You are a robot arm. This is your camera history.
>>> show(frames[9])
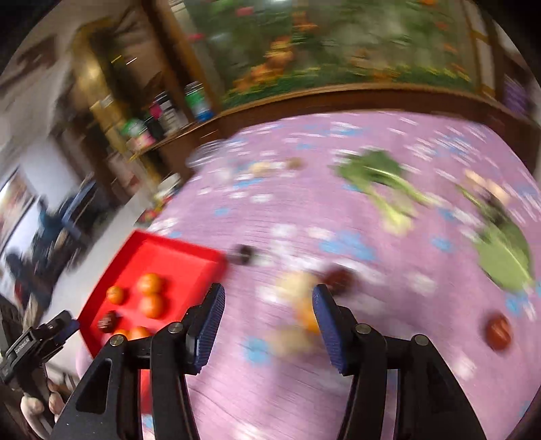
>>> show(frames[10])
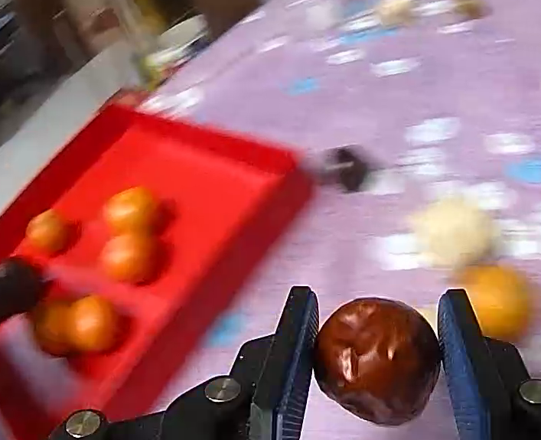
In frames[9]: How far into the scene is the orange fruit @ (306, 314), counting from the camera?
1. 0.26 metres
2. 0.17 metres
2. 0.17 metres
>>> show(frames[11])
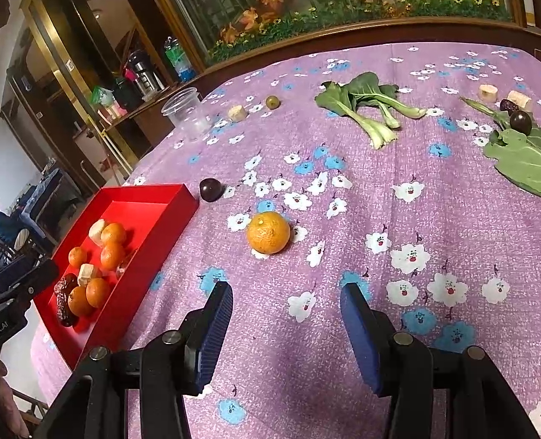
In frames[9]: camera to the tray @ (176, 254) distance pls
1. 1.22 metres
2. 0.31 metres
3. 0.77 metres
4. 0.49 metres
2. 0.31 metres
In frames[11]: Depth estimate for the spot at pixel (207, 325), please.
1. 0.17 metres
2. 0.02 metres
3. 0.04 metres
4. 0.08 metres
4. 0.08 metres
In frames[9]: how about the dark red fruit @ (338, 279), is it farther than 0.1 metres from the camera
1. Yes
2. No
1. Yes
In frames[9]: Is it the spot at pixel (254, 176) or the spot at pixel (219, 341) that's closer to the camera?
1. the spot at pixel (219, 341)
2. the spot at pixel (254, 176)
1. the spot at pixel (219, 341)
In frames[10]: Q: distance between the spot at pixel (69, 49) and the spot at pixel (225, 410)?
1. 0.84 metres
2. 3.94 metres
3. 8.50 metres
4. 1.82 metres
2. 3.94 metres
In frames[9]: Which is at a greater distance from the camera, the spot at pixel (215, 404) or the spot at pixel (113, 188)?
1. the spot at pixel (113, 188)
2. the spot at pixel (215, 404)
1. the spot at pixel (113, 188)
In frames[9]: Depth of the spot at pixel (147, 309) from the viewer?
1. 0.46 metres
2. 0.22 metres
2. 0.22 metres
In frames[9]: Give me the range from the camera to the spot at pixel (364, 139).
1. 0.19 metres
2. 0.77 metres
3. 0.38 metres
3. 0.38 metres
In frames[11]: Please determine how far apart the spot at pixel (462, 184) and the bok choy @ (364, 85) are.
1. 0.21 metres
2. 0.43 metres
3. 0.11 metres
1. 0.21 metres
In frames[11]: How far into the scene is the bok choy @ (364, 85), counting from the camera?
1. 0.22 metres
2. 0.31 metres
2. 0.31 metres
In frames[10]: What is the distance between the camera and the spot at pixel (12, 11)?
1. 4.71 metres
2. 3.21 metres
2. 3.21 metres
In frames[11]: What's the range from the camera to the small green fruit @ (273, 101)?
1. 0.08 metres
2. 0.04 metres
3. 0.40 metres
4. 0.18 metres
3. 0.40 metres
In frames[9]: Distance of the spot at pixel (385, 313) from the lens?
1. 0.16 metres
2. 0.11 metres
1. 0.16 metres
